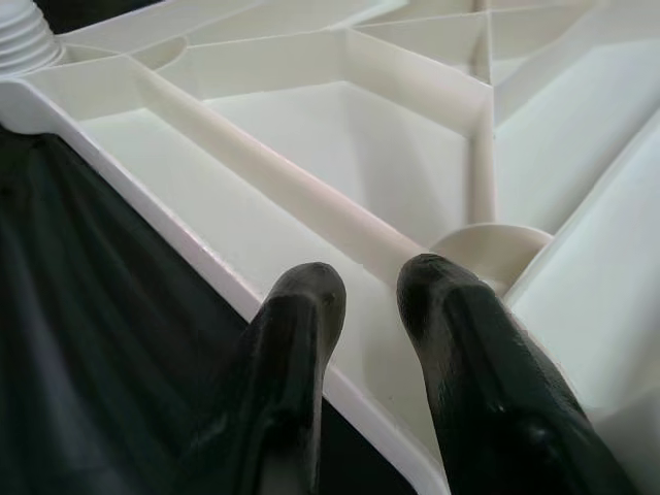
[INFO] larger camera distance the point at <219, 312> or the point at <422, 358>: The point at <219, 312>.
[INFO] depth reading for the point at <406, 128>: 0.204 m.
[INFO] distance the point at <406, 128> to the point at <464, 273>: 0.135 m.
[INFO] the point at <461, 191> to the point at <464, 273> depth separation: 0.091 m.
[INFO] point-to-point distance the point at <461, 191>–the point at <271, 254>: 0.084 m.
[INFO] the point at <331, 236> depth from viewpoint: 0.154 m.
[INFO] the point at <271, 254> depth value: 0.151 m.
